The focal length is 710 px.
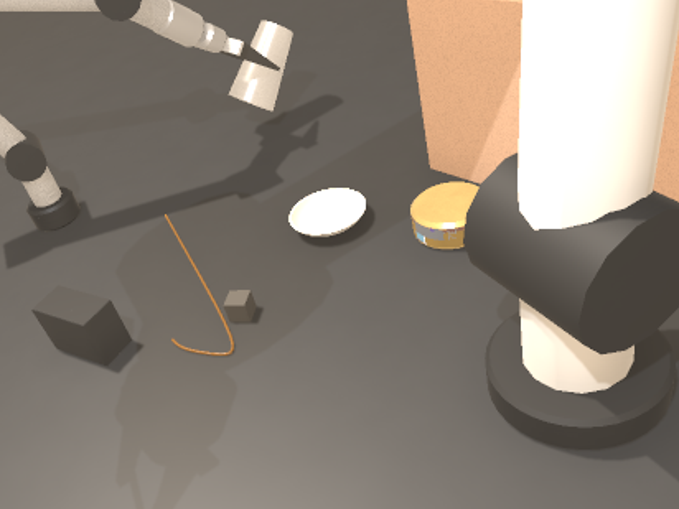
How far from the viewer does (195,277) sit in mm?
835

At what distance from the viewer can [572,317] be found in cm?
46.3

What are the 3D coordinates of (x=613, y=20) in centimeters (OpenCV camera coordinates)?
(14.0, -12.0, 38.9)

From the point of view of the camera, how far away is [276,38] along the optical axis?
102.4cm

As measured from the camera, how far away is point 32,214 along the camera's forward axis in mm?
979

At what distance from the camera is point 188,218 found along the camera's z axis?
943 millimetres

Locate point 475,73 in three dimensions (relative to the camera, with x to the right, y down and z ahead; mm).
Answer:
(141, -189, 776)

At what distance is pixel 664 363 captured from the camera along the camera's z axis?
1.844 feet

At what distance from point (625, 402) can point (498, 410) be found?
3.84 inches

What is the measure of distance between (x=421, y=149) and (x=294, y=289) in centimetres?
29.3

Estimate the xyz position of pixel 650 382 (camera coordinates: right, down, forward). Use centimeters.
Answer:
(23.2, 9.7, 55.0)

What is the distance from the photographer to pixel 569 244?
462mm

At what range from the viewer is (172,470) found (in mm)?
613

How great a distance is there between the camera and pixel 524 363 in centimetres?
58.4
